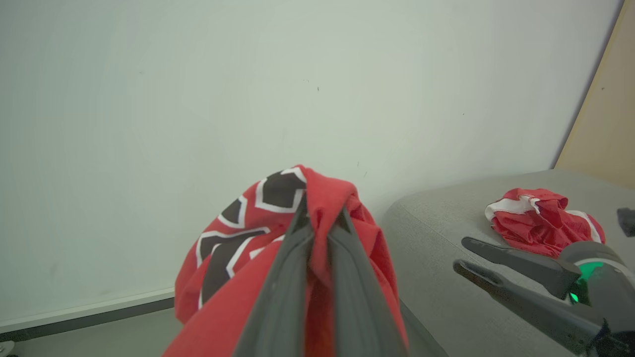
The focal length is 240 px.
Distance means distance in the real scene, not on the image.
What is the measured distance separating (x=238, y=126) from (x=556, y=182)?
3.633 feet

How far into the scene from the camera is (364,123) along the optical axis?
2.185ft

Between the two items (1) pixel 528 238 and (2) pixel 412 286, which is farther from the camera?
(2) pixel 412 286

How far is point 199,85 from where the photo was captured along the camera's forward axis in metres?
0.476

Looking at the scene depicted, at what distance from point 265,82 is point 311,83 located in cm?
10.9

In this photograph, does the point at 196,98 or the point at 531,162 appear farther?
the point at 531,162

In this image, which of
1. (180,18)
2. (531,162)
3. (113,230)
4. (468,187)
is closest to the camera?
(180,18)

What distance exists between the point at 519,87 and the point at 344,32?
2.471 feet

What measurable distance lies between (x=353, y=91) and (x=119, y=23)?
491 mm

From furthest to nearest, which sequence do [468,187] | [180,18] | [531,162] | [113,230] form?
[531,162]
[468,187]
[113,230]
[180,18]

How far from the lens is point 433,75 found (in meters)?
0.689

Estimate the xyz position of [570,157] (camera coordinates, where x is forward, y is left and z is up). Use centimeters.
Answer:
(108.0, -120.0, 14.7)

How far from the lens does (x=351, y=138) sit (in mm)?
669

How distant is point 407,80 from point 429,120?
16.3cm

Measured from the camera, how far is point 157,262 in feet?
1.947

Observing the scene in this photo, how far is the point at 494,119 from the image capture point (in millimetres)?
870

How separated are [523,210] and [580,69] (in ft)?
3.493

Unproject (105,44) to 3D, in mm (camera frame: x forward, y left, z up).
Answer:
(392, 371, 252)

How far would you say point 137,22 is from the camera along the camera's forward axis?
15.60 inches

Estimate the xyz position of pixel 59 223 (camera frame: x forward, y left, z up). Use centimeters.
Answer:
(47.2, 54.8, -7.3)

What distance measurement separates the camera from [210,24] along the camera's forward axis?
44.1 centimetres

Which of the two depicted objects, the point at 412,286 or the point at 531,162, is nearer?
the point at 412,286

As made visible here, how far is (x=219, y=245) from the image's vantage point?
0.131 m
